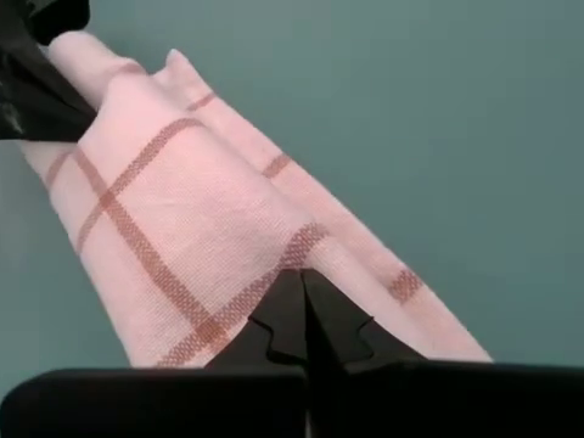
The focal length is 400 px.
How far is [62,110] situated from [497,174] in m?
0.189

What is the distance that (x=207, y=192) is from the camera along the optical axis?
14.6 centimetres

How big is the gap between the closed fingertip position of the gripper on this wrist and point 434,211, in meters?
0.060

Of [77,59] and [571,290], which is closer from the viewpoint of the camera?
[571,290]

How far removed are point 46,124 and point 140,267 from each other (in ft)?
0.317

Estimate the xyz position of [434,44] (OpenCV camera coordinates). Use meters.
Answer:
(0.058, -0.071, 0.166)

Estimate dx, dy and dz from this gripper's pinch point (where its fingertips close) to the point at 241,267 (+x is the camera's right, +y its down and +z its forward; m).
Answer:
(-0.018, -0.003, 0.024)

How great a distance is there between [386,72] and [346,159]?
0.141ft

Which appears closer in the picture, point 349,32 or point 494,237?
point 494,237

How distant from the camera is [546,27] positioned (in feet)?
0.510

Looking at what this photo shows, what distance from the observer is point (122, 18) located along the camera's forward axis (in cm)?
25.0

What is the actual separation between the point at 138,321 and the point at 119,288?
1.6 cm

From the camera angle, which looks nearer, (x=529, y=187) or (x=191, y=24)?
(x=529, y=187)

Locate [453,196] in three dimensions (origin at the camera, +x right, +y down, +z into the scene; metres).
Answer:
(0.054, -0.008, 0.140)

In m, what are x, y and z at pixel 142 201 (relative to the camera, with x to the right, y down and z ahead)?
(-0.060, -0.007, 0.155)

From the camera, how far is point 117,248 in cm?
15.4

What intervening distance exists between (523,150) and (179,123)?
12.8 centimetres

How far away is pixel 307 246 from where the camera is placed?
12.3cm

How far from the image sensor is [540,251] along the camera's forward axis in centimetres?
12.5

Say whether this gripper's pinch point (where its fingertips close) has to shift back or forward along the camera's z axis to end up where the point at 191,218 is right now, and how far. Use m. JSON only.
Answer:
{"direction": "forward", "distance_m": 0.035}

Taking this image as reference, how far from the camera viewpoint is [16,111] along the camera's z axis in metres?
0.185

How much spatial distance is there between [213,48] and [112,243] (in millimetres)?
119

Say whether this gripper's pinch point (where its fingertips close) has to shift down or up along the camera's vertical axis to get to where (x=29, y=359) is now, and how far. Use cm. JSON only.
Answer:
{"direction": "down", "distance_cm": 4.5}

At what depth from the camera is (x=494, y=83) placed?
15.2 cm

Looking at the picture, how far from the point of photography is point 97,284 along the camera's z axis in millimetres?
156
